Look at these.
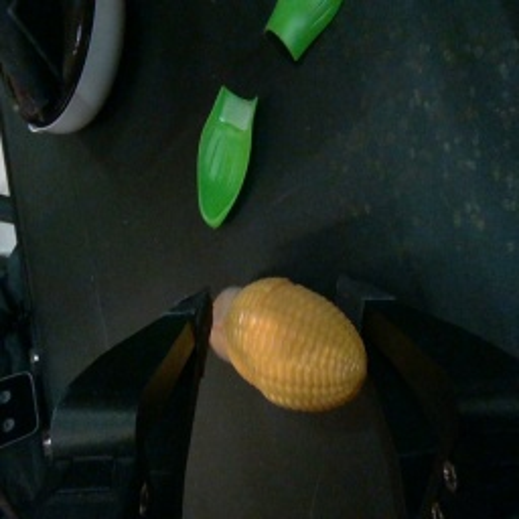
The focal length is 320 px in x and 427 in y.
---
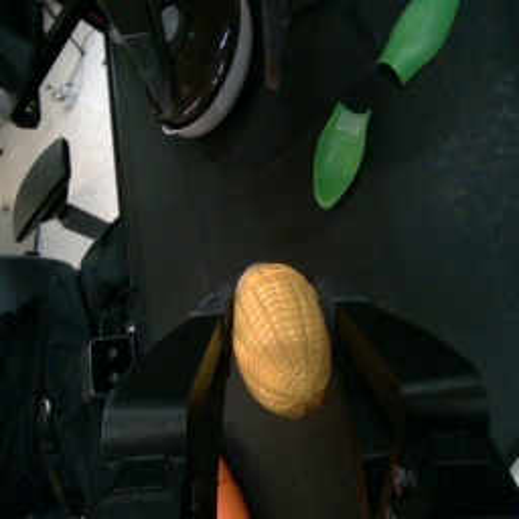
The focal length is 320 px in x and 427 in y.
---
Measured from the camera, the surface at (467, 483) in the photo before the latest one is 0.068 m away.
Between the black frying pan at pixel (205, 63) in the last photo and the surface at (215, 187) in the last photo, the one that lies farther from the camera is the surface at (215, 187) in the last photo.
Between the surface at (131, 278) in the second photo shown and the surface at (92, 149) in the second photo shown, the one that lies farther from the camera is the surface at (92, 149) in the second photo shown.
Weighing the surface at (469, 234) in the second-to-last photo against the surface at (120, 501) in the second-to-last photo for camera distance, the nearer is the surface at (120, 501) in the second-to-last photo.
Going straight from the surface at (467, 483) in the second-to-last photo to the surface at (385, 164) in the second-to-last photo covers 0.092 m.
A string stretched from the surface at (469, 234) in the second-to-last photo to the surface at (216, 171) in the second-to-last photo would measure 0.114 m.
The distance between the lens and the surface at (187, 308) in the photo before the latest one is 0.117 m.
